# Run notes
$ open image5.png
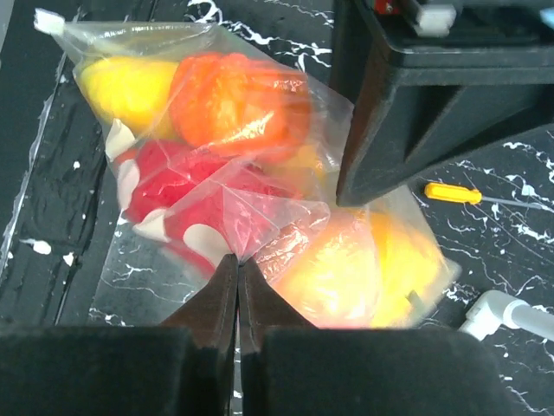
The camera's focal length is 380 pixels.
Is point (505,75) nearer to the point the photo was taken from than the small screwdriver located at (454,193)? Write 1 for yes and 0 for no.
1
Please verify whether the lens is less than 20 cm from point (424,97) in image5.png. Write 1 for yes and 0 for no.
1
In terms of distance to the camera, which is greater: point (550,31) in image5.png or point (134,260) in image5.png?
point (134,260) in image5.png
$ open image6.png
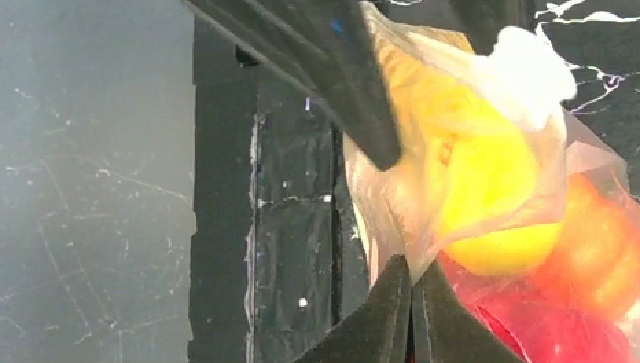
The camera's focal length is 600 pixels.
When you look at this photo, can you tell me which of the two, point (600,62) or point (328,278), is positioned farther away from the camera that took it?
point (328,278)
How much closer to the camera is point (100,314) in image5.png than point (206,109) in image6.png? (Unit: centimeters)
12.7 cm
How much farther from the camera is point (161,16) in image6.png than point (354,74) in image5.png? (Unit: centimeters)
36.1 cm
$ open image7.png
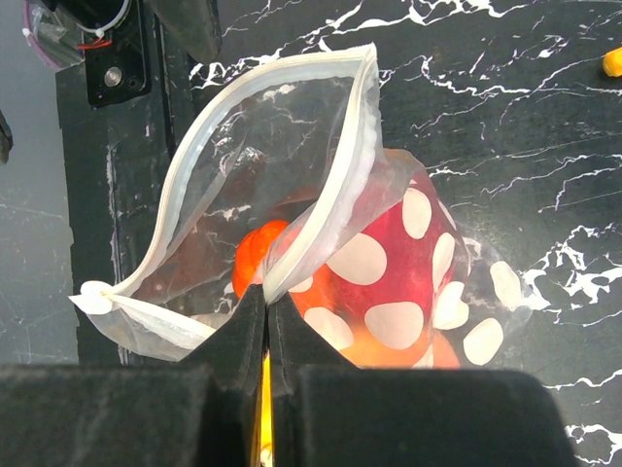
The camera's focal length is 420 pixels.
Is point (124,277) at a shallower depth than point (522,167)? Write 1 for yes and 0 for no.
0
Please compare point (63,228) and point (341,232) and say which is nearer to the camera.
point (341,232)
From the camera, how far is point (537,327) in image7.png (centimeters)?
approximately 30.0 cm
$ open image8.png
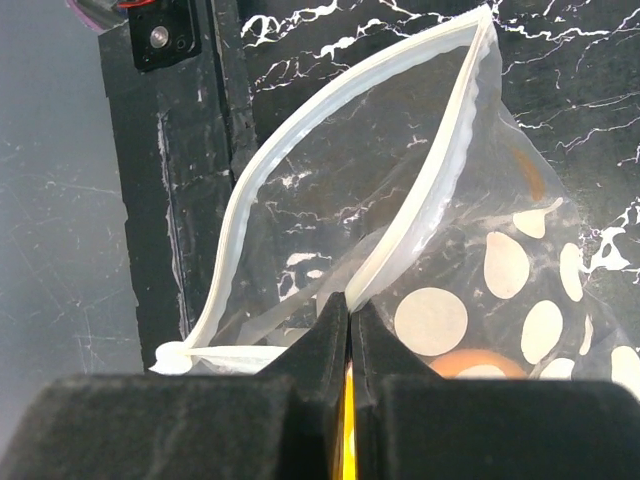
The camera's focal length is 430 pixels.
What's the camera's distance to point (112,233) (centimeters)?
approximately 42.9 cm
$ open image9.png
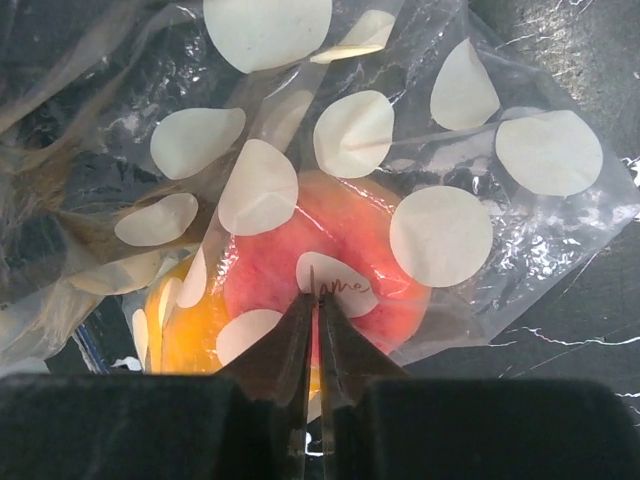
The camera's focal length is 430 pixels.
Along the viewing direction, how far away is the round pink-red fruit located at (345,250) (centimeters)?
approximately 13.4 cm
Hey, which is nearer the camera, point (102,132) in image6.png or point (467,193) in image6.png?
point (467,193) in image6.png
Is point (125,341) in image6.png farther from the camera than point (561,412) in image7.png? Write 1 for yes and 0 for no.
1
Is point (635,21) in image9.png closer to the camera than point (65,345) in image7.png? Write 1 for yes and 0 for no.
1
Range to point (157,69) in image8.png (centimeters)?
approximately 41.4 cm
